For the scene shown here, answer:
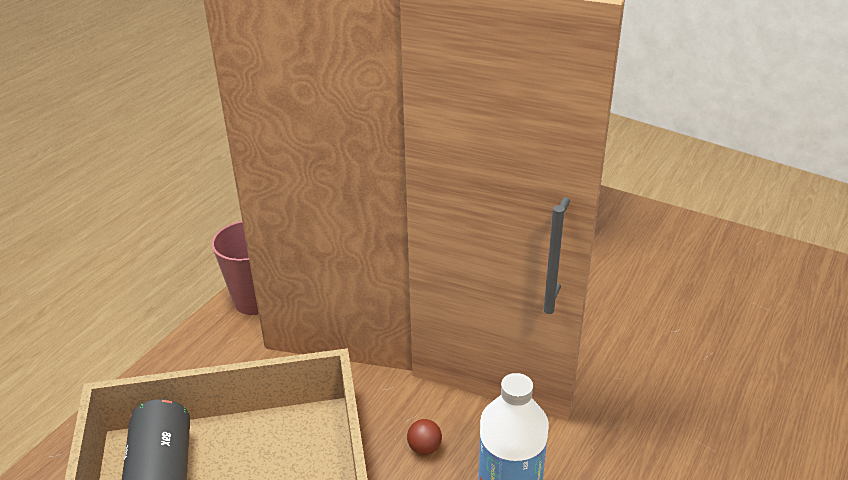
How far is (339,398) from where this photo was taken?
1029mm

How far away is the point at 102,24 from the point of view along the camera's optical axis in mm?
4324

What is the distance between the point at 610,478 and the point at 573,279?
236 mm

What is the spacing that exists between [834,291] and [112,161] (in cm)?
273.8

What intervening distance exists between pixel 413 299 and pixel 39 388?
1701mm

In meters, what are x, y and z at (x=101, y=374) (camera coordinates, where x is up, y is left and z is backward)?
(-0.371, 0.889, -2.331)

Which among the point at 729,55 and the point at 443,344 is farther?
the point at 729,55

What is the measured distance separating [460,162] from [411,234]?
118 millimetres

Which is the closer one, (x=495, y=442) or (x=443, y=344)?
(x=495, y=442)

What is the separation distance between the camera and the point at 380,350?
1.060 m

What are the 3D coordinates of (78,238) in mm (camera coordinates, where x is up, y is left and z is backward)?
(5, 1162, -2842)

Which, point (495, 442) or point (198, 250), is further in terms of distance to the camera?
point (198, 250)

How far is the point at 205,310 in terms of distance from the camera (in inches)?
45.97

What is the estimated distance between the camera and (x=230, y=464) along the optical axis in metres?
0.952

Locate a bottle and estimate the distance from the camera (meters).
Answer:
(513, 434), 0.812 meters

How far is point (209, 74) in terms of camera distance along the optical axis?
3836mm

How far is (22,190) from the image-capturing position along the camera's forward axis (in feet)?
10.120

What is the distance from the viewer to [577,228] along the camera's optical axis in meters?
0.835
